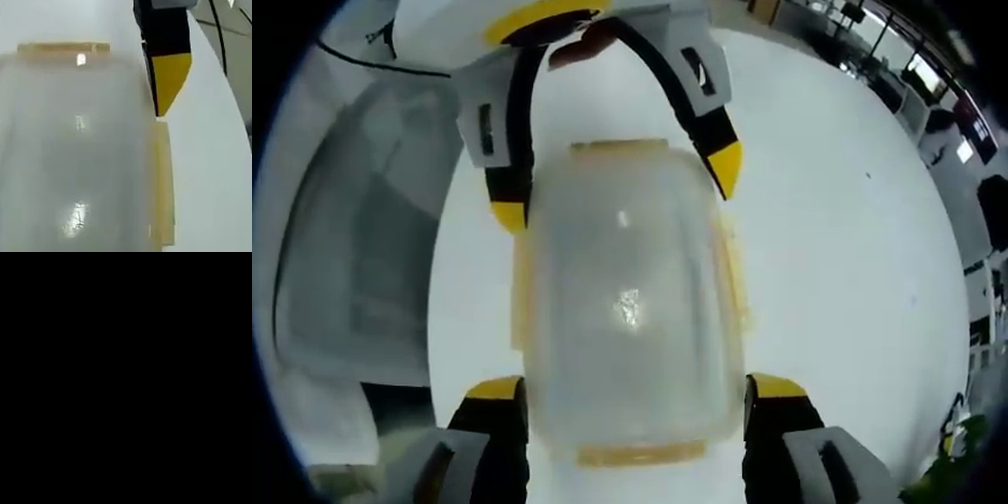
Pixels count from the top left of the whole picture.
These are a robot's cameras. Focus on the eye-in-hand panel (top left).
Estimate the camera's range to the spot at pixel (x=96, y=30).
[A] 10.4 cm
[B] 16.8 cm
[C] 26.9 cm
[D] 6.5 cm

C

Compared with the spot at pixel (x=159, y=11), is the spot at pixel (x=239, y=192) farther from the camera?
[A] No
[B] Yes

B

Checking: how far is the spot at pixel (x=153, y=91) from my camera right now?
[A] 19.5 cm
[B] 30.1 cm
[C] 8.2 cm
[D] 12.6 cm

D

Could you estimate how far the spot at pixel (x=248, y=157) is from the camera?
[A] 21.5 cm
[B] 12.8 cm
[C] 4.6 cm
[D] 7.7 cm

A

Camera distance of the spot at pixel (x=98, y=13)?
[A] 29.2 cm
[B] 14.4 cm
[C] 120.5 cm
[D] 59.3 cm

A

Does the spot at pixel (x=196, y=54) lie beyond 10 cm of the camera?
[A] Yes
[B] No

A

